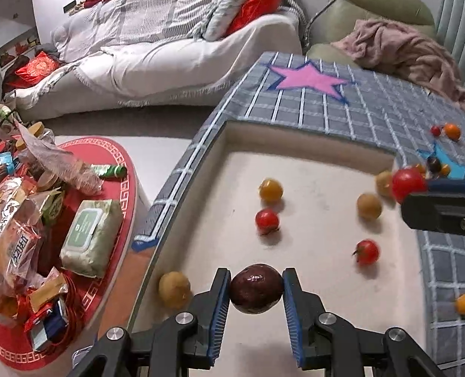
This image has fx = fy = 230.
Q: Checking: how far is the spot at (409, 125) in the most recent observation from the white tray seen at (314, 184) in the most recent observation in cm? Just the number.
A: 28.2
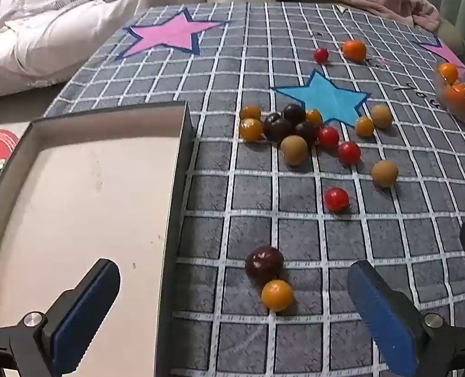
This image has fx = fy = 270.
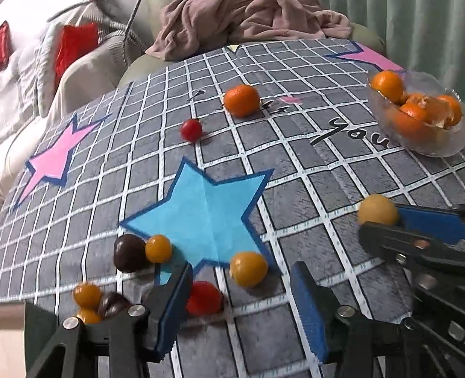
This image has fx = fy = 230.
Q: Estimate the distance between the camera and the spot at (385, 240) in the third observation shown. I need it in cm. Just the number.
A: 9.4
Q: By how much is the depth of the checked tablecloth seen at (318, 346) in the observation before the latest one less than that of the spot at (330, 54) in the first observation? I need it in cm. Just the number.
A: 58.9
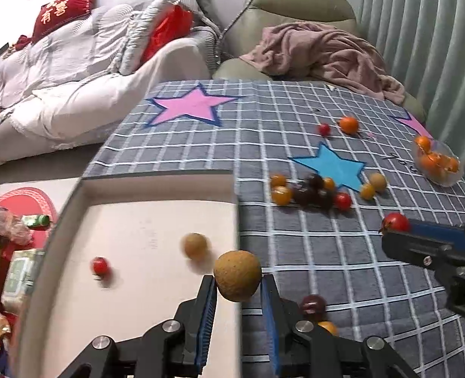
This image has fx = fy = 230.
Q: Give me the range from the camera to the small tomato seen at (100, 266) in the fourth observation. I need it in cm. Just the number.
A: 19.1
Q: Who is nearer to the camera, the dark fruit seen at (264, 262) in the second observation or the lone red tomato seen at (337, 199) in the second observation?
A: dark fruit
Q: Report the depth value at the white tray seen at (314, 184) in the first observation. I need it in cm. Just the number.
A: 22.8
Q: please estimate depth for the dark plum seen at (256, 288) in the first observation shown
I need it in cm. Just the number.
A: 9.8
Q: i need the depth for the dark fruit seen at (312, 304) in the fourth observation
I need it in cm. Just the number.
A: 16.6
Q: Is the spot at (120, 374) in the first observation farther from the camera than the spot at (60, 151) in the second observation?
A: no
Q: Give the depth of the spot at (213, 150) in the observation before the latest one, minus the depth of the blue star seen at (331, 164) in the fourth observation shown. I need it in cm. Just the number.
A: -11.4
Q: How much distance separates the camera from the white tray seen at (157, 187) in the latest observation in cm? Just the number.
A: 27.4
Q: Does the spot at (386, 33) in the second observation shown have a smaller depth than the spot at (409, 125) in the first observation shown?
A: no
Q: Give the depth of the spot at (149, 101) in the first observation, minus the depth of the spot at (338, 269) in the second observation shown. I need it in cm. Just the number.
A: 95.8
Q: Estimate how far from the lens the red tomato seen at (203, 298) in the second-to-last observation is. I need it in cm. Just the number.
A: 11.4
